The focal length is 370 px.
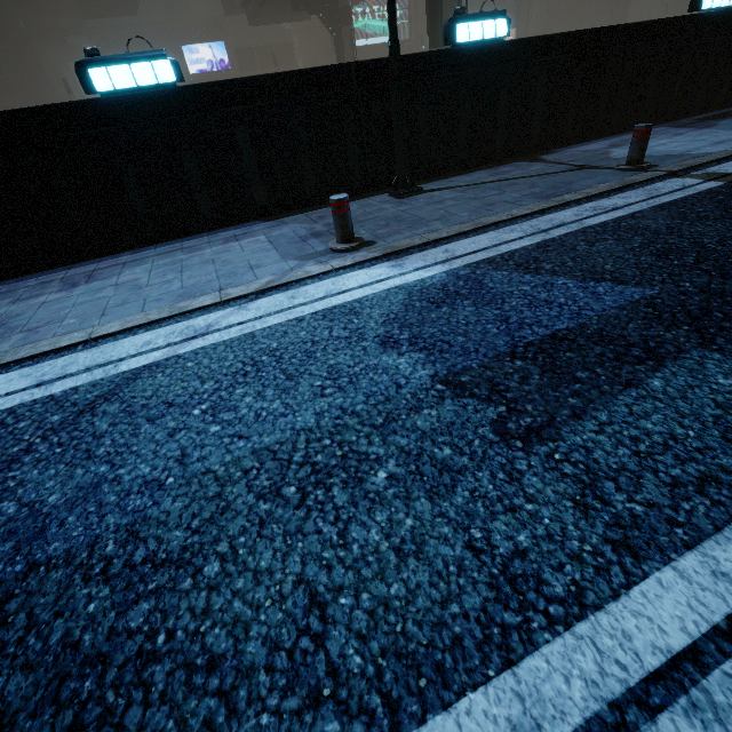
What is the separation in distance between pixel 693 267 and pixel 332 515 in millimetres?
3541

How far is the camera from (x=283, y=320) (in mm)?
3275

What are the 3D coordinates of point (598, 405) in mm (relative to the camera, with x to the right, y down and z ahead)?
(1257, 213, 1977)

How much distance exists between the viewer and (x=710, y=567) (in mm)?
1298

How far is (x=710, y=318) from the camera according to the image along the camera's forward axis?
96.8 inches

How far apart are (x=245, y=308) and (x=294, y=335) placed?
90 centimetres

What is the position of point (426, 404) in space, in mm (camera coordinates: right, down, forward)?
(355, 227, 2164)

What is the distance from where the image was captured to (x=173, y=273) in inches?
187

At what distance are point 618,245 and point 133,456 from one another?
4462mm

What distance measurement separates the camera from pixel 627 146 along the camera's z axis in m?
7.36

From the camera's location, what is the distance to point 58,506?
192cm

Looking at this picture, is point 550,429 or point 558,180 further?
point 558,180

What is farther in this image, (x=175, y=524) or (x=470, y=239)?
(x=470, y=239)

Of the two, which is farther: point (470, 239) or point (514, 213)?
point (514, 213)

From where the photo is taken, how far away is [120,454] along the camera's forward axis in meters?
2.17

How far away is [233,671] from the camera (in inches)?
48.9

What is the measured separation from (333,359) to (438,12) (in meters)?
23.8

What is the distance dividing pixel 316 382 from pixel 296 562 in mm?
1192

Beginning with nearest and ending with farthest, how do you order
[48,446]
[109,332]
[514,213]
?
[48,446] → [109,332] → [514,213]

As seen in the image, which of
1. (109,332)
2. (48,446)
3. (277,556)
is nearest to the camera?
(277,556)

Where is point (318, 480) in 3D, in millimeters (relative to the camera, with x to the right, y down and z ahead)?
(-237, 574, 1826)

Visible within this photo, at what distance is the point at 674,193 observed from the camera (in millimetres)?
4633

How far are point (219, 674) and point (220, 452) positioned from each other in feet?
3.46
